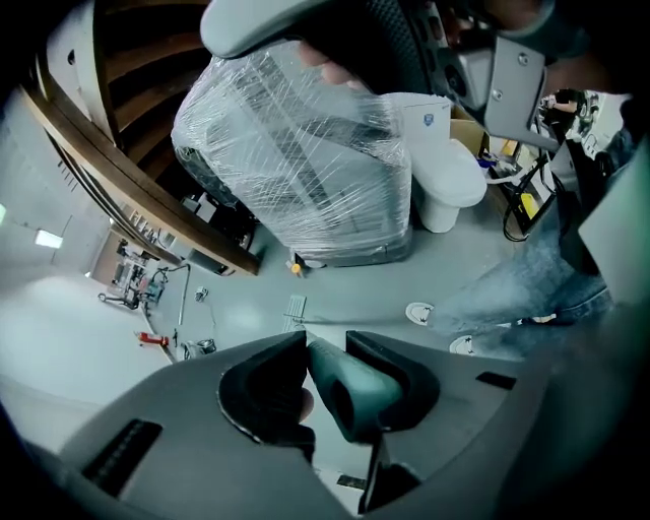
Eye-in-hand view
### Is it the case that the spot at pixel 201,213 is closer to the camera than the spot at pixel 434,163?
no

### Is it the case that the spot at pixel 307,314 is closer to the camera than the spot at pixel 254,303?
yes

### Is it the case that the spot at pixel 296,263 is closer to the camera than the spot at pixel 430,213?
no

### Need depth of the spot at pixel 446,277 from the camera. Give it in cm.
85 cm

